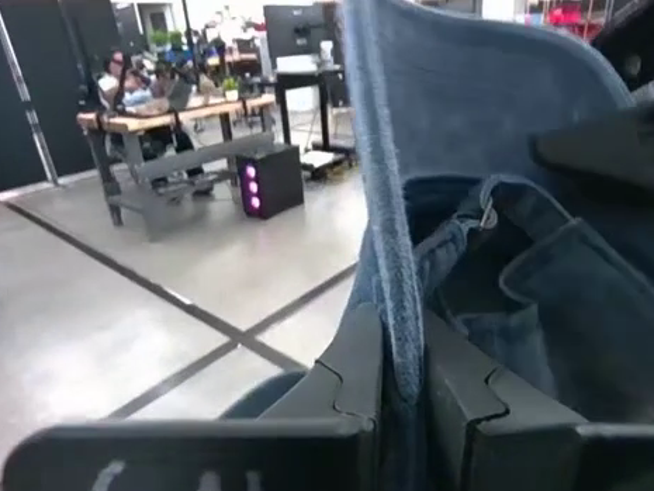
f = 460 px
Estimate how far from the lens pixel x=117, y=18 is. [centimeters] ~416.4 cm.
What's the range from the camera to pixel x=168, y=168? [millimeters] ~3624 mm.
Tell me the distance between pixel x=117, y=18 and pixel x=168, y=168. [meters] ~1.631 m.
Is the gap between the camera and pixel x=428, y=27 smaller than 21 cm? Yes.
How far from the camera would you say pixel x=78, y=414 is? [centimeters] ~187.6 cm.
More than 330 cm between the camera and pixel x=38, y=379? No.
